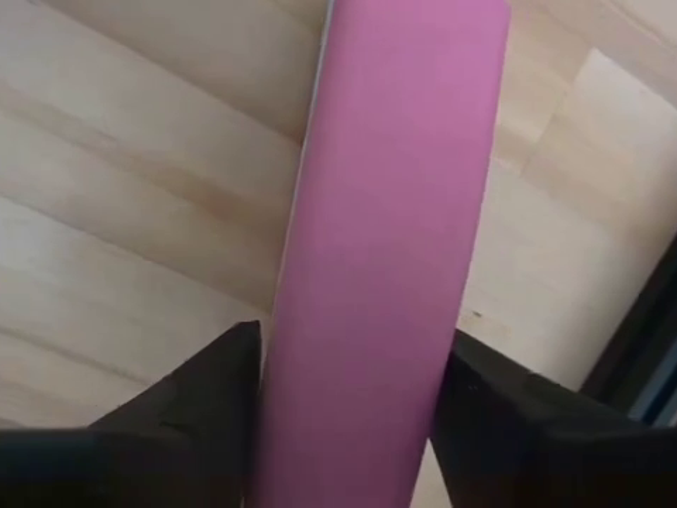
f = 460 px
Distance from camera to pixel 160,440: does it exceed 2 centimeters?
yes
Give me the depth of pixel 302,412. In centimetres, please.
7.3
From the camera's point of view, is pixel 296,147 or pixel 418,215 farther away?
pixel 296,147
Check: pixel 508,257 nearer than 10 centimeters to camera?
no
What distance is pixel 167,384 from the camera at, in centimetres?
6.6
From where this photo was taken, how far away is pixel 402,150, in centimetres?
7.1
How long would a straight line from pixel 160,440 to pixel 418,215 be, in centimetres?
4.9
